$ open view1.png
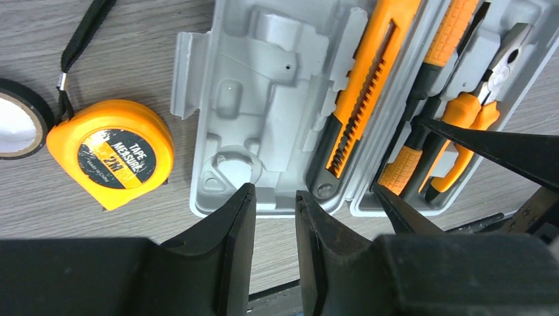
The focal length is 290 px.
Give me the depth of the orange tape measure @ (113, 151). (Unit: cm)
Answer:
15.9 cm
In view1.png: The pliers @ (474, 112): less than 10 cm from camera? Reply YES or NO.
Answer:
NO
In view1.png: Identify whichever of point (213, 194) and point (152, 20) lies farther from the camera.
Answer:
point (213, 194)
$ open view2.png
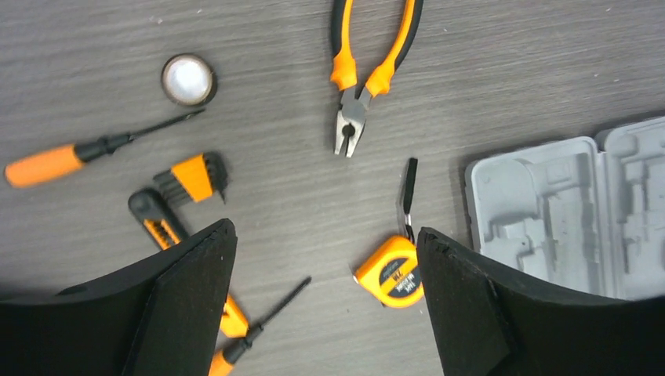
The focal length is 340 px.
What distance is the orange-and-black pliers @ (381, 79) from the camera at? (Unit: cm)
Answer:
27.8 cm
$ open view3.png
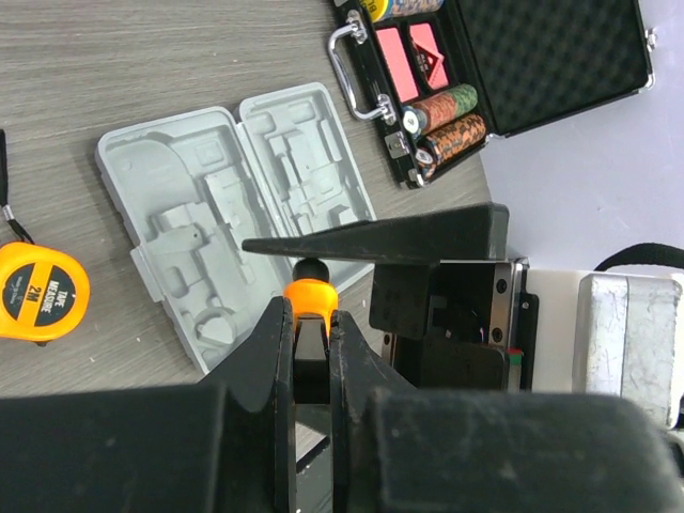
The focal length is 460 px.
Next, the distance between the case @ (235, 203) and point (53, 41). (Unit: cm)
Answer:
17.5 cm
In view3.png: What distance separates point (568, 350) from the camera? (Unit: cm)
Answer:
16.9 cm
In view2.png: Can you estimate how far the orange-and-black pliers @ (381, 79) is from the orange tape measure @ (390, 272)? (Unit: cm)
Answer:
16.8 cm
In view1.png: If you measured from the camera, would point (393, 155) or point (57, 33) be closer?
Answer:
point (57, 33)
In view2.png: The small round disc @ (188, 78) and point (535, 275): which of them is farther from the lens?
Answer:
point (535, 275)
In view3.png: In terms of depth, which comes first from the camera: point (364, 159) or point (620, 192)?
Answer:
point (364, 159)
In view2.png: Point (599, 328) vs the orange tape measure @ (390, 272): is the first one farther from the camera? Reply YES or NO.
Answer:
NO
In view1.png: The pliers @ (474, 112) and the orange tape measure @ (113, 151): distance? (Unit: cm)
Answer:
25.3 cm
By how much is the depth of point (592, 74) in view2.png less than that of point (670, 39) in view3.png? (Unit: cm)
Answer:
28.4 cm
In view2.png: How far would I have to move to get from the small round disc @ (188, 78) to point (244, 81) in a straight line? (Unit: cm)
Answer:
4.4 cm
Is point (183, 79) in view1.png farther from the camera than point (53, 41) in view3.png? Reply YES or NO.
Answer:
NO
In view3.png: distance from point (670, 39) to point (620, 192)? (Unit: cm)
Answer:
20.8 cm
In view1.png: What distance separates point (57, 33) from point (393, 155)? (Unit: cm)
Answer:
22.7 cm
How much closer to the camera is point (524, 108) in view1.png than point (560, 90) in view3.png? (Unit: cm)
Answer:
37.4 cm
